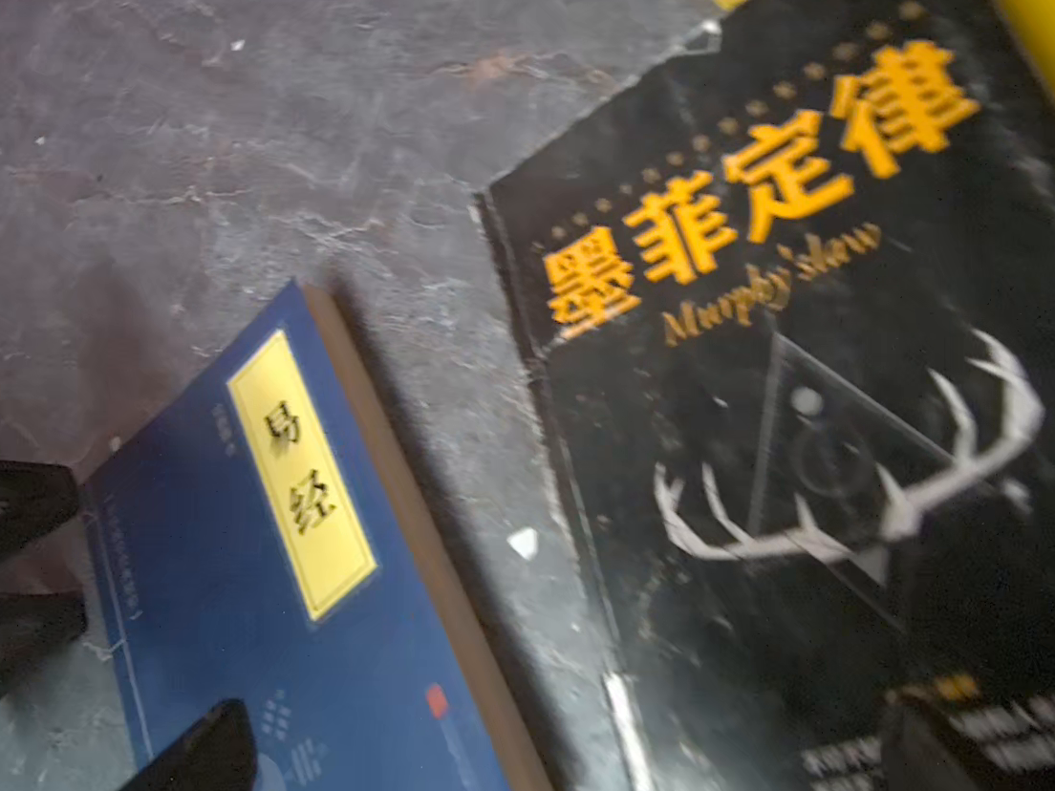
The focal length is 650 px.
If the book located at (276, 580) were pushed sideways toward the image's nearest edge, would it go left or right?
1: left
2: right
1: left
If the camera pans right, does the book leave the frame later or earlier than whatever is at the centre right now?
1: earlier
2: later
1: earlier
